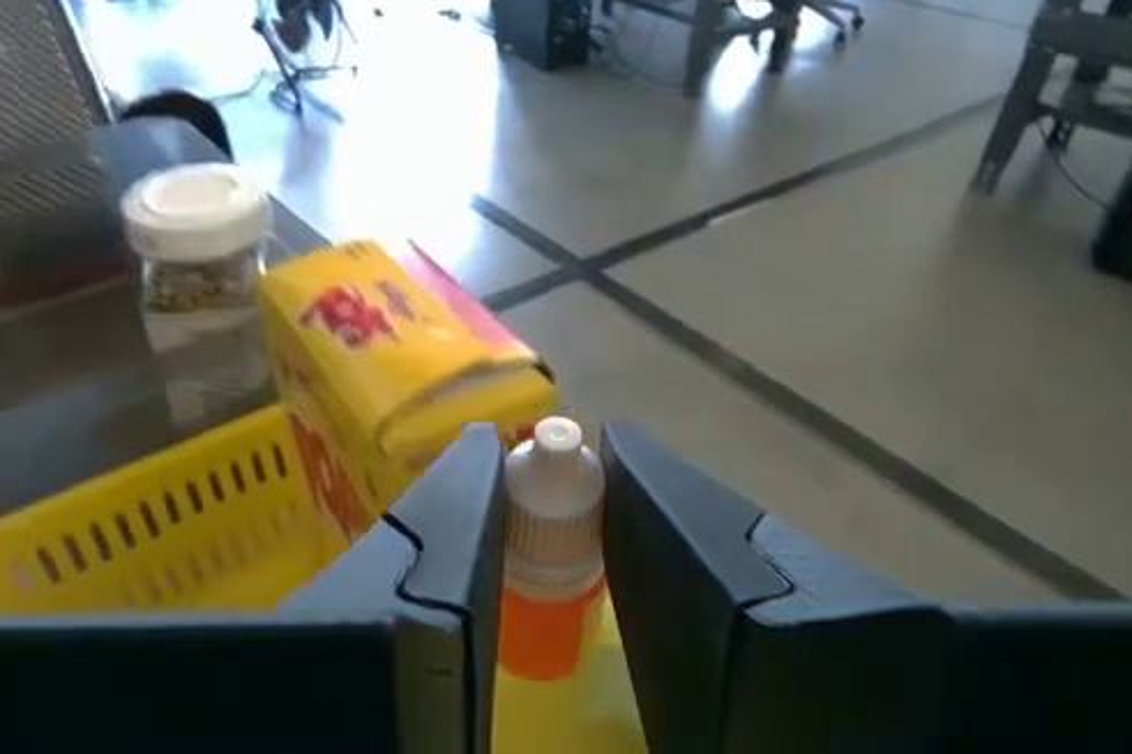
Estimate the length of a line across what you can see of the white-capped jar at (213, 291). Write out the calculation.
True span ≈ 7.9 cm
Endpoints: (188, 167), (235, 399)
Apparent span = √((235 − 188)² + (399 − 167)²) = 237 px
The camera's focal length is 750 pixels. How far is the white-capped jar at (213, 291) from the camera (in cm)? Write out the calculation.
Depth = focal length × true span / apparent span = 750 × 7.9 / 237 = 25.0 cm
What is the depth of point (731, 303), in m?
1.918
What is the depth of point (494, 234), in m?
2.193
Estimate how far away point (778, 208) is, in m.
2.333
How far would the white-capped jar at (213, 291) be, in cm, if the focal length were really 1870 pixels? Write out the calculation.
Depth = focal length × true span / apparent span = 1870 × 7.9 / 237 = 62.3 cm
